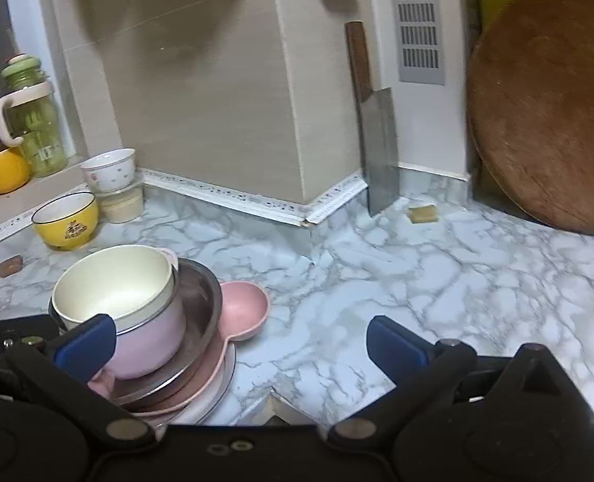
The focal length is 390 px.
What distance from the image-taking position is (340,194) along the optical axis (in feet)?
1.830

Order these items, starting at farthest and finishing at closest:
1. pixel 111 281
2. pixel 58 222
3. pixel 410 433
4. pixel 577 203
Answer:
pixel 58 222 > pixel 577 203 > pixel 111 281 > pixel 410 433

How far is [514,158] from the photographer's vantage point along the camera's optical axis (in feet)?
1.678

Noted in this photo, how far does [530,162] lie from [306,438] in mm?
584

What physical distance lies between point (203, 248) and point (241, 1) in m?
0.364

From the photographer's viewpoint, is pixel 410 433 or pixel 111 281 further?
pixel 111 281

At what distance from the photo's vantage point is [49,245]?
643 mm

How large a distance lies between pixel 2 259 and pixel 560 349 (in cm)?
88.4

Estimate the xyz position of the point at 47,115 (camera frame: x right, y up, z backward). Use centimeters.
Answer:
(-49.4, 25.3, -62.8)

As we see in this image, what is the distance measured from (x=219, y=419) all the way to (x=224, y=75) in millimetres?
418

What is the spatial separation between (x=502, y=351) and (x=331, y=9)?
0.462 m

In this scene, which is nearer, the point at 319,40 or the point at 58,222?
the point at 319,40

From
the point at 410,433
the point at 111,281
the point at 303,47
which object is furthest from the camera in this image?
the point at 303,47

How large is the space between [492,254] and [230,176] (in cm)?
40.2

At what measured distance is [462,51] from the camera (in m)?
0.491

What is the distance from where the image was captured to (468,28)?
485 mm

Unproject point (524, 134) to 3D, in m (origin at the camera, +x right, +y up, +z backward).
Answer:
(0.341, 0.150, -0.484)

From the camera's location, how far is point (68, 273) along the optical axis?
1.030 ft

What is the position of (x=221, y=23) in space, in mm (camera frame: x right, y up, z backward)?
(-90, 280, -434)

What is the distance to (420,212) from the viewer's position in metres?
0.595

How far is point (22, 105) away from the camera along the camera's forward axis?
569 mm

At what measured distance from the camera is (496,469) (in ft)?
0.151

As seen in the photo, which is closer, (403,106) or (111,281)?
(111,281)
